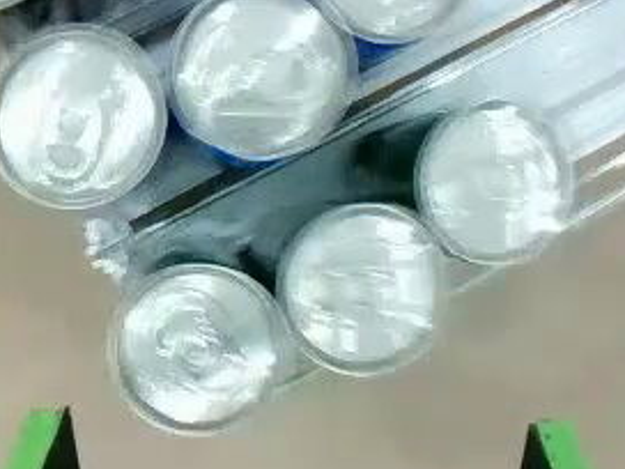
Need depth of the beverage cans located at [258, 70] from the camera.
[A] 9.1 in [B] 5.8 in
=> [A]
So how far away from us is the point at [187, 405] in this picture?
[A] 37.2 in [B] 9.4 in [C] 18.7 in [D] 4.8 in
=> [B]
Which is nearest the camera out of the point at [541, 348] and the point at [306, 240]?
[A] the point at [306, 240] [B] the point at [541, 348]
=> [A]
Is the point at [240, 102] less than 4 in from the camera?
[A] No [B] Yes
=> [A]
